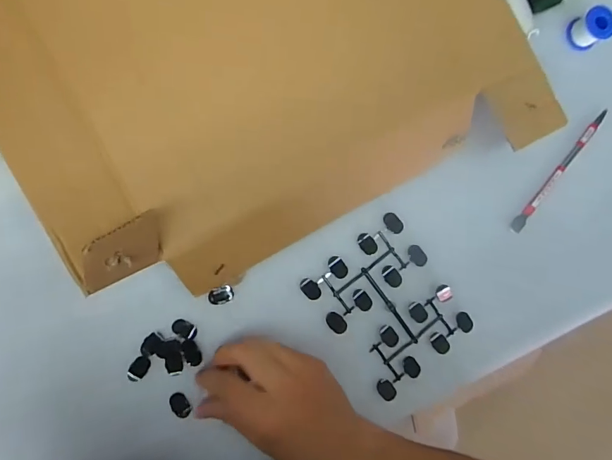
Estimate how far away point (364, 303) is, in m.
0.354
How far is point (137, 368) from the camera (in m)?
0.325
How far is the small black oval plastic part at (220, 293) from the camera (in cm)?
33.8
